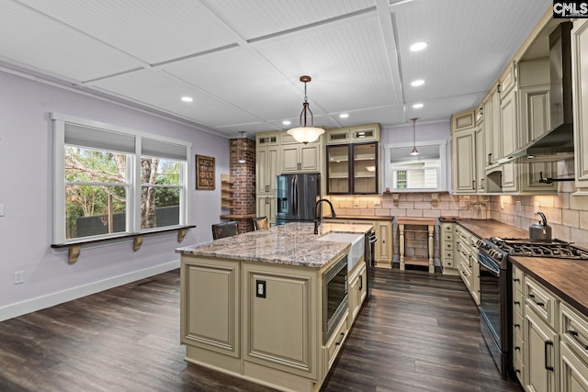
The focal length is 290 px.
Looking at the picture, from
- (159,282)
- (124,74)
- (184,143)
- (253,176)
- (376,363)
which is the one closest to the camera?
(376,363)

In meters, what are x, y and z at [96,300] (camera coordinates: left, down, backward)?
(2.50, 1.33, -3.62)

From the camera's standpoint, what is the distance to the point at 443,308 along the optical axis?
3322 millimetres

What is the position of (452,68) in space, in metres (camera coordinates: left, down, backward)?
(-1.69, -1.36, -3.04)

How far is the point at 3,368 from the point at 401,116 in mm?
5537

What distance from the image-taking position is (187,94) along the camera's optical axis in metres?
3.78

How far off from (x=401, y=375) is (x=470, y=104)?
3.90 meters

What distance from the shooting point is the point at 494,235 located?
3.02 metres

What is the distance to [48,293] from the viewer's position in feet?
11.2

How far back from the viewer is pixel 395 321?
3.00 meters

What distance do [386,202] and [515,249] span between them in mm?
3469

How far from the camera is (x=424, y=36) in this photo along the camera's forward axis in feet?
7.89

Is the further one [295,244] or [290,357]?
[295,244]

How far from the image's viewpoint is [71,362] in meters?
2.29

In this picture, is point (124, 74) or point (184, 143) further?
point (184, 143)

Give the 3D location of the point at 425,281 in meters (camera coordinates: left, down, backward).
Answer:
(-2.02, 1.31, -4.36)

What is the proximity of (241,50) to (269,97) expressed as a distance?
4.31ft

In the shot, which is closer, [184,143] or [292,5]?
[292,5]

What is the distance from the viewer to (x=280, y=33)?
7.72ft

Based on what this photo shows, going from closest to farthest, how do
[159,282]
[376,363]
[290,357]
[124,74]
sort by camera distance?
[290,357] → [376,363] → [124,74] → [159,282]

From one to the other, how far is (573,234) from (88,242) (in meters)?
5.25

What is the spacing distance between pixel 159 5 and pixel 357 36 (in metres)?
1.54

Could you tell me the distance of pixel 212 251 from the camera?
2.21 m
